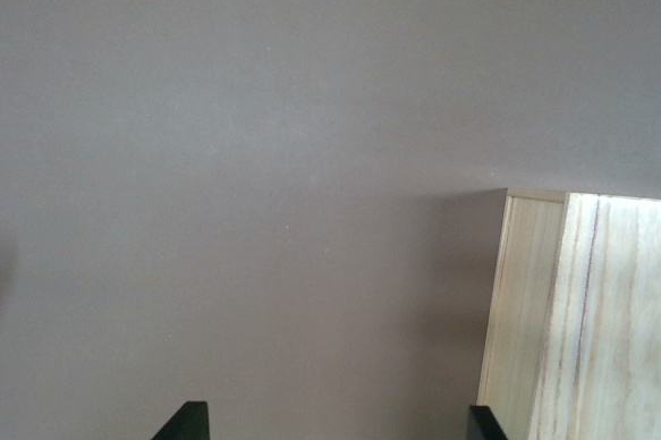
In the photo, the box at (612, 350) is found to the right of the gripper.
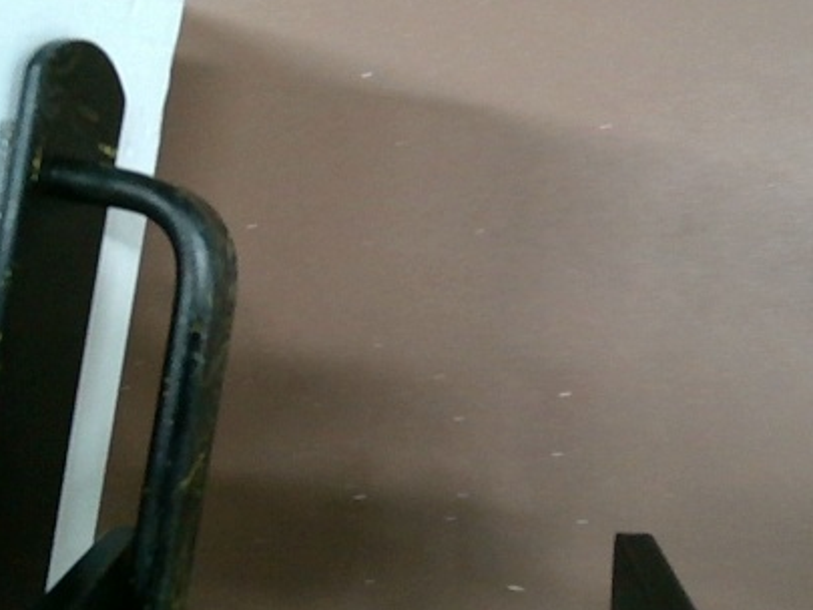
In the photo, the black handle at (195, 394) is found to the left of the gripper.
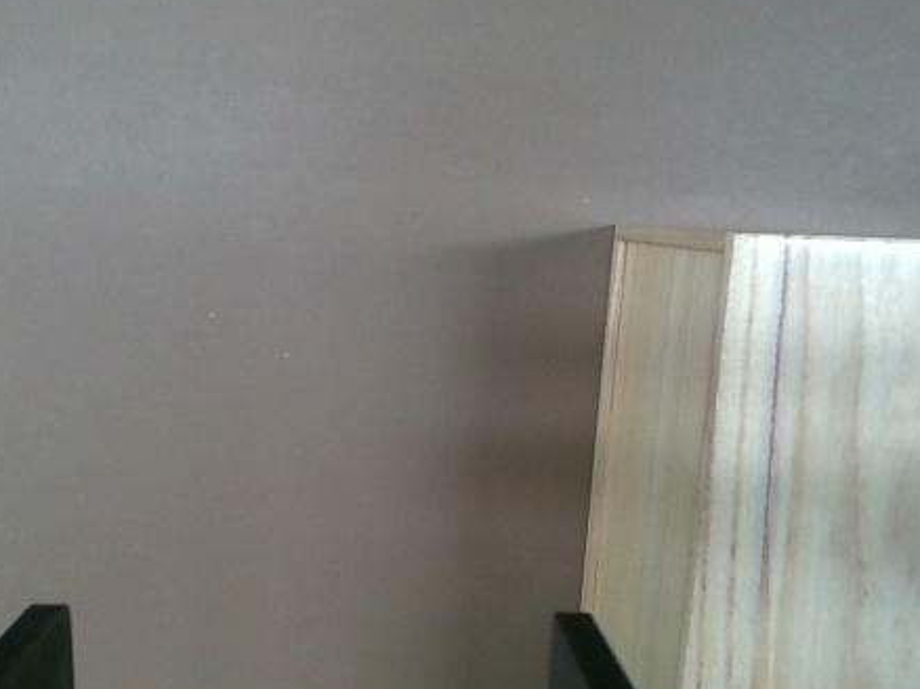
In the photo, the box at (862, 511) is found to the right of the gripper.
